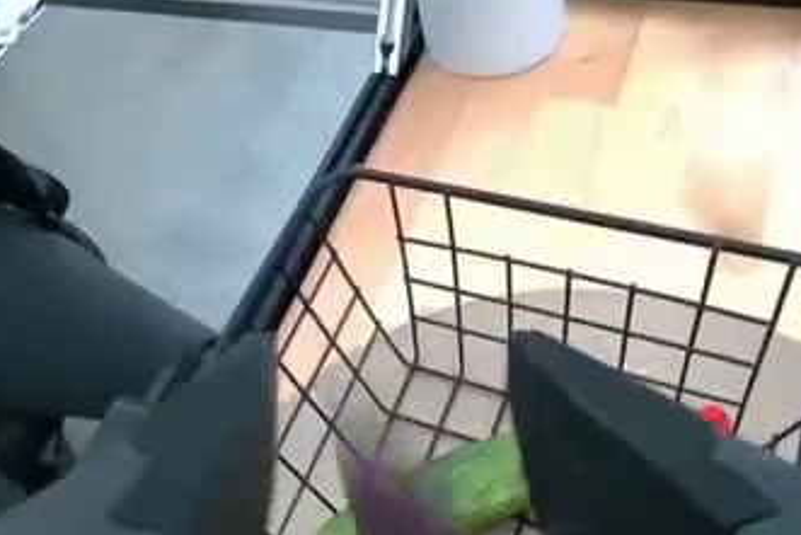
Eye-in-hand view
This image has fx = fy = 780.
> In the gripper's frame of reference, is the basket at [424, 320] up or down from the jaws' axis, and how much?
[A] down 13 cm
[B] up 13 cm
A
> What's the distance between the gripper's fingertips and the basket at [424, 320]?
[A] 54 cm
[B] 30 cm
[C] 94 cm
B
